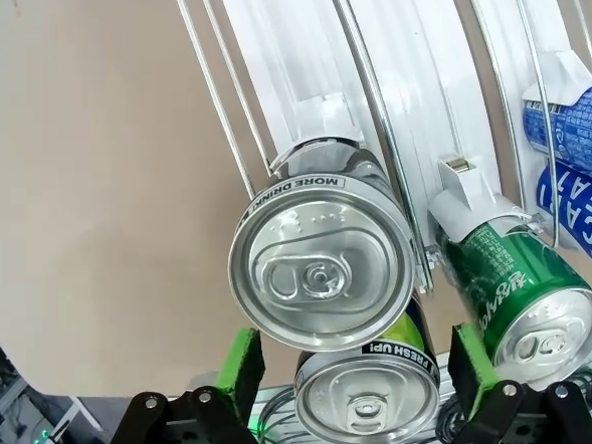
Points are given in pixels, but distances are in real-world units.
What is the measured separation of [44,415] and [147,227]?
9.888 ft

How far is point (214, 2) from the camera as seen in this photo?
20.5cm

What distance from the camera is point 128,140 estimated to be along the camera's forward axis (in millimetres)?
249

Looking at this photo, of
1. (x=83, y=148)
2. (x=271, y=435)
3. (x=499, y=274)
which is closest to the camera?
(x=499, y=274)

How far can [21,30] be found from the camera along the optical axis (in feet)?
0.729

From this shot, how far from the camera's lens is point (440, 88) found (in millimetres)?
203

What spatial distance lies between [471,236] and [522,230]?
27 mm

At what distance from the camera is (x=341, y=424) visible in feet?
0.412

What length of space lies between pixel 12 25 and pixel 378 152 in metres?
0.335

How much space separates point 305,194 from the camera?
0.096m

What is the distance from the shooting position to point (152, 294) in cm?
29.8

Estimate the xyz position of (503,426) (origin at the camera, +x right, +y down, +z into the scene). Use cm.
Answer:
(5.1, 5.0, 7.0)

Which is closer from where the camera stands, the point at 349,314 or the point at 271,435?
the point at 349,314

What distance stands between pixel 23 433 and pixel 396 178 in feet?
10.593

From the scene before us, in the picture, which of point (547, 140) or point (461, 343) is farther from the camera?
point (547, 140)

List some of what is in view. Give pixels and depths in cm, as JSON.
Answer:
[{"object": "yellow-green can", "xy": [365, 395], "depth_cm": 11.7}, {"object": "dark can", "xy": [320, 270], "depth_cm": 10.1}, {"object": "edge blue can", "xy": [586, 221], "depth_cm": 15.5}, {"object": "green can", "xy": [511, 281], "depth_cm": 12.1}]

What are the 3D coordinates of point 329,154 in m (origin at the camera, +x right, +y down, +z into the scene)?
(0.013, -0.027, 0.142)

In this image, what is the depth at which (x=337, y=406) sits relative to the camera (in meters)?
0.122
